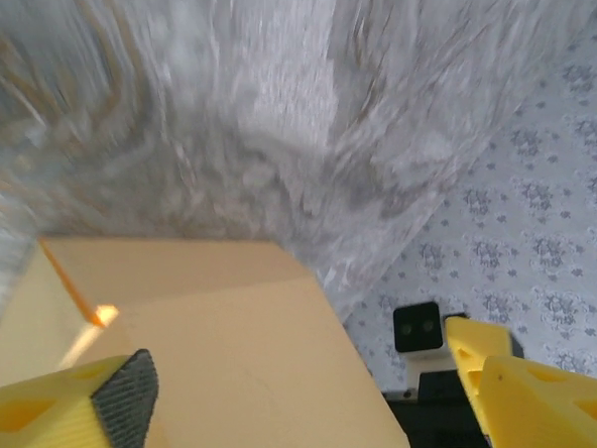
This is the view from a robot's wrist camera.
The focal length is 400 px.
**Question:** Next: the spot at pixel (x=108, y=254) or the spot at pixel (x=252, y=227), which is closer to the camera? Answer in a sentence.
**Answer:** The spot at pixel (x=108, y=254) is nearer the lens.

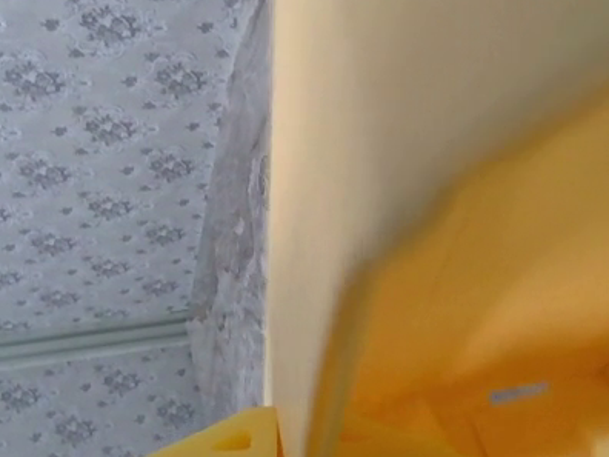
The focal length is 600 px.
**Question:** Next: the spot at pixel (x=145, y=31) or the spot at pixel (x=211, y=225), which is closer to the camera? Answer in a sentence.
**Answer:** The spot at pixel (x=145, y=31) is nearer the lens.

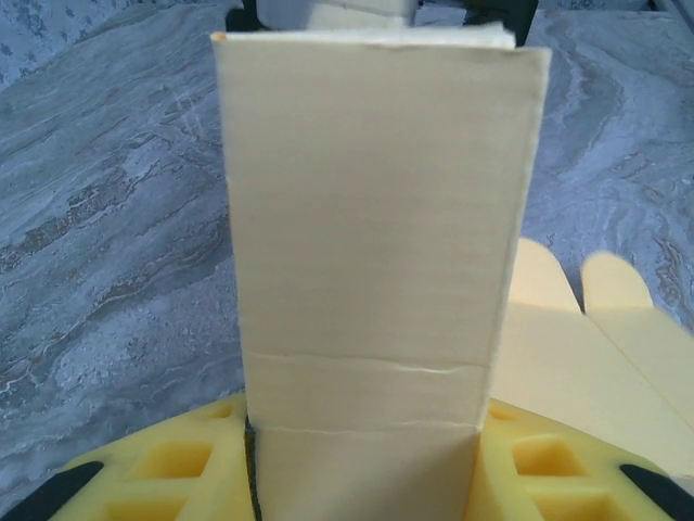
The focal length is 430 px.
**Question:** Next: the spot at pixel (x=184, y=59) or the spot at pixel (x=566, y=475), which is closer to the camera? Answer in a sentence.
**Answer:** The spot at pixel (x=566, y=475) is nearer the lens.

